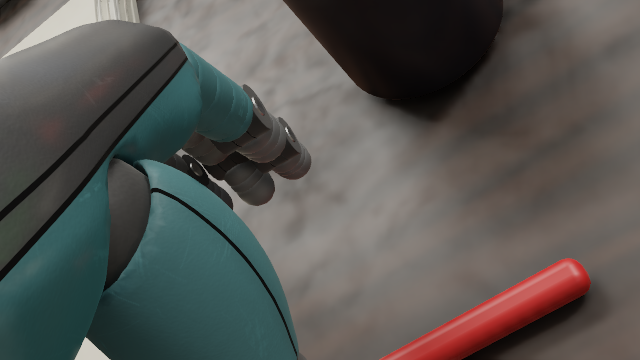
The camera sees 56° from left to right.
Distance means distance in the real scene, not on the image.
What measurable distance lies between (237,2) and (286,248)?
20.4cm

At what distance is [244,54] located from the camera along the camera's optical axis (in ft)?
1.269

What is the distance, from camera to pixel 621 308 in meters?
0.206

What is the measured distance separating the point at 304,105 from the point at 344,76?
27 millimetres

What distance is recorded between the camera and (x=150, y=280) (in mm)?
86

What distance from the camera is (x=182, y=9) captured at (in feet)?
1.490

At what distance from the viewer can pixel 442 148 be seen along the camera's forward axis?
0.274 meters

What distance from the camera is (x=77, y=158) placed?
78 mm

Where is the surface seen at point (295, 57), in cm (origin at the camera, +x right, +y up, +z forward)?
(-1.4, 7.2, 35.9)

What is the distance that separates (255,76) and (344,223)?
13.1 cm

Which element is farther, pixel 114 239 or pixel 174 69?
pixel 174 69

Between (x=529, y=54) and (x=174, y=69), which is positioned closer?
(x=174, y=69)

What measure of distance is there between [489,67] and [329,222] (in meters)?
0.104

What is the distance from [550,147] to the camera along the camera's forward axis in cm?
24.7

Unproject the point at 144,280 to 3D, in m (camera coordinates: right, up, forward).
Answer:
(-0.025, -0.014, 0.086)

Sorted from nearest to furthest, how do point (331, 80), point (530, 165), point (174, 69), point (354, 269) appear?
point (174, 69), point (530, 165), point (354, 269), point (331, 80)

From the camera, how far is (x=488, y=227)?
0.245 m

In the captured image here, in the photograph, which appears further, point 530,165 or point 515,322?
point 530,165

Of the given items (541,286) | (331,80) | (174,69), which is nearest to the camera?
(174,69)

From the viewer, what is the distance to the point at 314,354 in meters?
0.260

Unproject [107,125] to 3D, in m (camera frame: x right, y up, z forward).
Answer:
(-0.032, 0.008, 0.090)

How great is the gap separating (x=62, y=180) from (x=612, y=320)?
0.192 metres

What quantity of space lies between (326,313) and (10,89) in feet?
0.668
